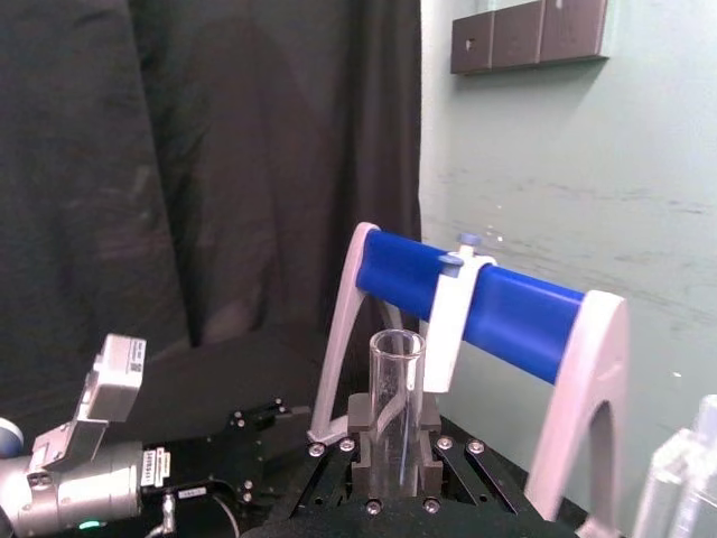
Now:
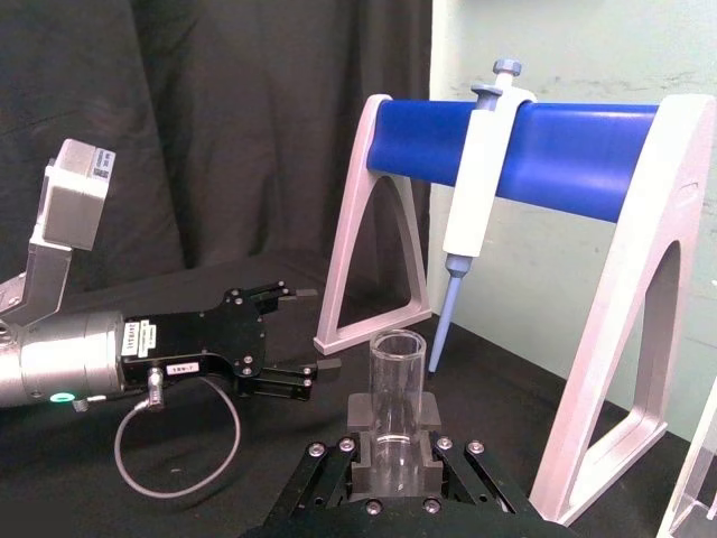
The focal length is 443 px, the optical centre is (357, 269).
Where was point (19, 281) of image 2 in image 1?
[60, 435]
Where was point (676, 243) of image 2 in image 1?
[605, 402]
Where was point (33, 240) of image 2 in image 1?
[79, 417]
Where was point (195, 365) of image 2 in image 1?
[202, 490]
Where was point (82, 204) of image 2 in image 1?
[122, 395]
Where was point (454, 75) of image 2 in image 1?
[442, 163]
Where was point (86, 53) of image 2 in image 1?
[110, 167]
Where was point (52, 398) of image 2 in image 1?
[80, 526]
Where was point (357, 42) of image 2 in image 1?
[353, 139]
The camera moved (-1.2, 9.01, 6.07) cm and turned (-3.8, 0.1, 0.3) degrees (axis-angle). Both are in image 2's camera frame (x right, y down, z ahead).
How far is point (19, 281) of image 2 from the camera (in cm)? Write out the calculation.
In image 1: (60, 435)
Lens distortion: small
Corrected for the turn = (60, 435) rotated by (3.8, -0.1, -0.3) degrees = (66, 404)
Shift in y = 404 − 281 = 123 px
Pixels from centre = 404 − 269 = 135 px
Depth = (focal length × move down − pixels from centre × move ahead) / shift = (443 × 9.01 − 135 × 6.07) / 123 = (3991.43 − 819.45) / 123 = 3171.98 / 123 = 25.8 cm
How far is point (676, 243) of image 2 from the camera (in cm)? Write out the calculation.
In image 1: (605, 402)
Lens distortion: small
Corrected for the turn = (605, 402) rotated by (3.8, -0.1, -0.3) degrees = (600, 369)
Shift in y = 369 − 243 = 126 px
Pixels from centre = 369 − 269 = 100 px
Depth = (focal length × move down − pixels from centre × move ahead) / shift = (443 × 9.01 − 100 × 6.07) / 126 = (3991.43 − 607) / 126 = 3384.43 / 126 = 26.9 cm
